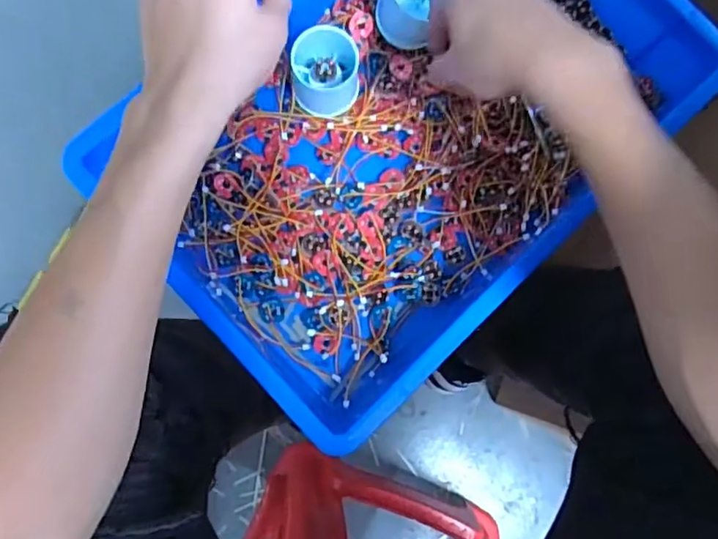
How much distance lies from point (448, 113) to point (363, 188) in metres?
0.095

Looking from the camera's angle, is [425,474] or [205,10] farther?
[425,474]

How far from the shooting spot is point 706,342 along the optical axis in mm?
258

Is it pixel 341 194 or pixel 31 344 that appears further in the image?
pixel 341 194

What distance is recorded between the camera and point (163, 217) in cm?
29.3

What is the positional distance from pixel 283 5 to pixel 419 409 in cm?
71.6

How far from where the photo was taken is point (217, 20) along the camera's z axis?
0.306m

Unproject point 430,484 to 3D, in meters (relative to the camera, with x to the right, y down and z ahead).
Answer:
(0.113, 0.339, 0.919)

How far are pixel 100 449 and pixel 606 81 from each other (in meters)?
0.295

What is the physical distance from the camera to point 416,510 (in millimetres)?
780

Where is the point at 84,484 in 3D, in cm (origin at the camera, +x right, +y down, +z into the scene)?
(-12.4, 9.7, 26.4)

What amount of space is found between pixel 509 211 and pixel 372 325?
0.147m

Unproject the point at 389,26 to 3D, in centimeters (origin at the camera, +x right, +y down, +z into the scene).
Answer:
(2.5, -19.9, 47.7)

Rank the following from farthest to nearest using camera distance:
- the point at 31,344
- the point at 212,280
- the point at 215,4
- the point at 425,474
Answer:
1. the point at 425,474
2. the point at 212,280
3. the point at 215,4
4. the point at 31,344

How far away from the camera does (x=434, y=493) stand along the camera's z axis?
90.5cm

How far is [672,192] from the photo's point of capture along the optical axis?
26.9cm

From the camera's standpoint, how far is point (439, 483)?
3.003ft

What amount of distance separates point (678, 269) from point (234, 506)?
0.790m

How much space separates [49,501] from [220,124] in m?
0.196

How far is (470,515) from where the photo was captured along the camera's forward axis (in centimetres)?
85.7

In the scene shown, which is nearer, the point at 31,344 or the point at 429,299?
the point at 31,344

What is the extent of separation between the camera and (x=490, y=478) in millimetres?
932

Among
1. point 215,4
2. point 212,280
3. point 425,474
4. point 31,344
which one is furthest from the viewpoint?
point 425,474
